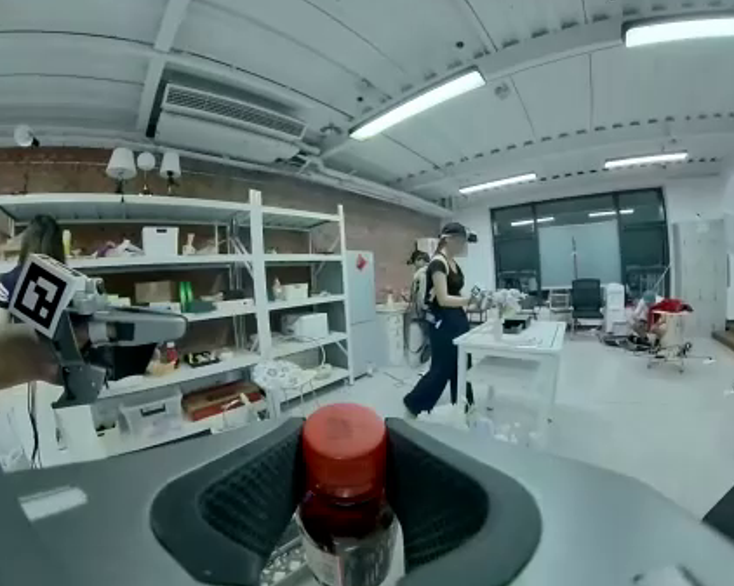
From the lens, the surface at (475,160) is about three hundred fifty-six centimetres away.
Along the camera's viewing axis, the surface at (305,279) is three hundred thirteen centimetres out.
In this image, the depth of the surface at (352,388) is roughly two hundred eighty centimetres.
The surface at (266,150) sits two hundred thirty-five centimetres from the camera.
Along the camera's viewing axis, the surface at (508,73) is one hundred forty-eight centimetres out.
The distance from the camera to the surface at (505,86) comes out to one hundred ninety centimetres.
